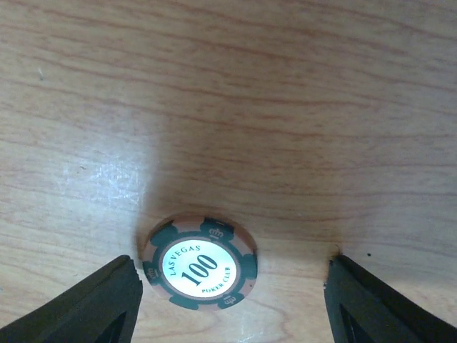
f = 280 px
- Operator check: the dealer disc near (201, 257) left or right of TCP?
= left
